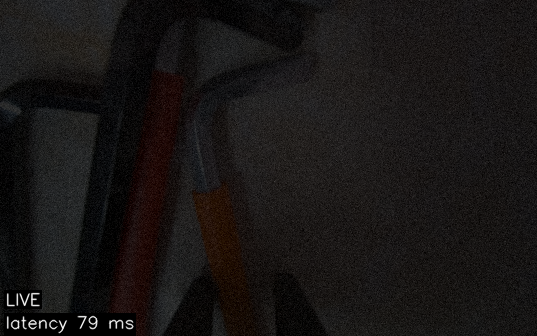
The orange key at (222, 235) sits 86mm from the camera.
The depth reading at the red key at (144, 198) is 77mm.
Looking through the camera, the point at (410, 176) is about 101mm away.
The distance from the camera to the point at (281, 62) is 82mm.
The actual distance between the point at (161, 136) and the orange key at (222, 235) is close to 35mm.
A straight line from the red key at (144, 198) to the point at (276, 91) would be 51mm long.
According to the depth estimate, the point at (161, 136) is 74mm from the camera.
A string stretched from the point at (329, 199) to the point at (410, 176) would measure 30mm.
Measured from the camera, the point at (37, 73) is 74mm away.
